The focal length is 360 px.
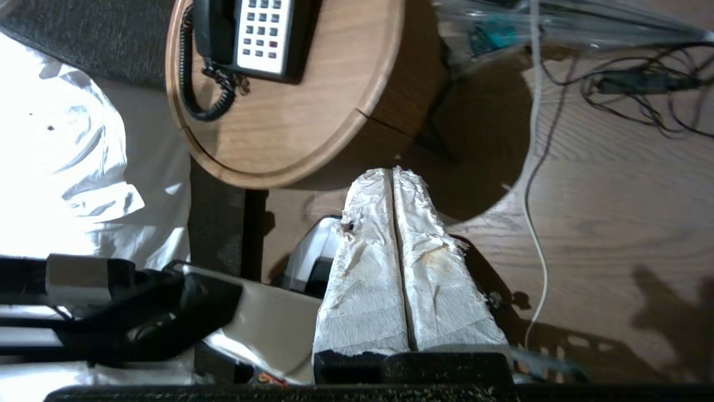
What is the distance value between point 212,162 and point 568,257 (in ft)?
2.623

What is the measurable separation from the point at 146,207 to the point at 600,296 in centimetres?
108.2

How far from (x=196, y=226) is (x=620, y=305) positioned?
3.499 feet

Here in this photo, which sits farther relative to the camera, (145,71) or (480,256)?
(480,256)

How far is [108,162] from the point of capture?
74.1 centimetres

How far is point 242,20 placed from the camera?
1.445 ft

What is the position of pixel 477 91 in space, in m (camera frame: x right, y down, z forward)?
(0.304, -0.284, 0.918)

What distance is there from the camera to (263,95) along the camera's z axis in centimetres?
46.8

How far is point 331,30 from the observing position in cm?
41.6

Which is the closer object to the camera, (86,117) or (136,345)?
(136,345)

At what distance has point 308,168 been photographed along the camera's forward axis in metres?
0.422

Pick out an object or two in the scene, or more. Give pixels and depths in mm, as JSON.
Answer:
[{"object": "handset", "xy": [210, 28], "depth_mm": 433}]

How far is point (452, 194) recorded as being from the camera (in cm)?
96.0

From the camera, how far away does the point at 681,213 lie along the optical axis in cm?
71.5

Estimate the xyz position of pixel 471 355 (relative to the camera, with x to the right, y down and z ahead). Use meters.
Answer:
(0.021, 0.029, 0.067)

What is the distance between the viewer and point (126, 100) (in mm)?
791

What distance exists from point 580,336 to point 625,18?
0.694m

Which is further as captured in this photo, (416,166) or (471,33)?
(416,166)
